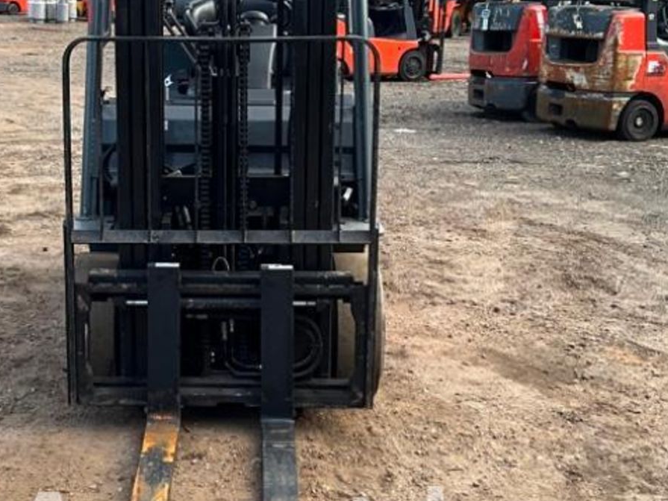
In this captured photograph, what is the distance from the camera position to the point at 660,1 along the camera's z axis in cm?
1383

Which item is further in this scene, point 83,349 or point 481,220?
point 481,220

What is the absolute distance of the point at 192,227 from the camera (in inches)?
194

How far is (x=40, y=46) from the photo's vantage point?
27791 mm

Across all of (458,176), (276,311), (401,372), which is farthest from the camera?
(458,176)

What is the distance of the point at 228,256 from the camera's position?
5.01 m

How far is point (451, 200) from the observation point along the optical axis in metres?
10.4

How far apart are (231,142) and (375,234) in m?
0.75

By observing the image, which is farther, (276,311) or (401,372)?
(401,372)

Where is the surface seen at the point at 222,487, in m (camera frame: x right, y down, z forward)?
(-0.42, 0.89, 4.39)

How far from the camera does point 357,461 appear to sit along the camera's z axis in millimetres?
4728

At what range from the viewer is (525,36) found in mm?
15272

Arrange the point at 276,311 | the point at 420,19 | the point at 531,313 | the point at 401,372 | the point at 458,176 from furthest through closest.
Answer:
1. the point at 420,19
2. the point at 458,176
3. the point at 531,313
4. the point at 401,372
5. the point at 276,311

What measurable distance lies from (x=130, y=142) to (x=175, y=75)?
4.93 ft

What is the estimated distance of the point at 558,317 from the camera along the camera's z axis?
6.96 meters

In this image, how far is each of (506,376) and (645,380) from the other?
2.21 ft

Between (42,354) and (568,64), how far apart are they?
9.74 m

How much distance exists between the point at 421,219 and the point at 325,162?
186 inches

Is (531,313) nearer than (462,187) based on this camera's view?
Yes

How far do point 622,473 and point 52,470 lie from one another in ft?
7.36

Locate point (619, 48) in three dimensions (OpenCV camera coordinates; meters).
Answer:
(3.21, -2.30, 13.63)

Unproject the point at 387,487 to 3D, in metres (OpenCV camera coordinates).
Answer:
(0.20, 0.89, 4.53)

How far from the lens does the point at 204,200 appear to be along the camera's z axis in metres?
5.03
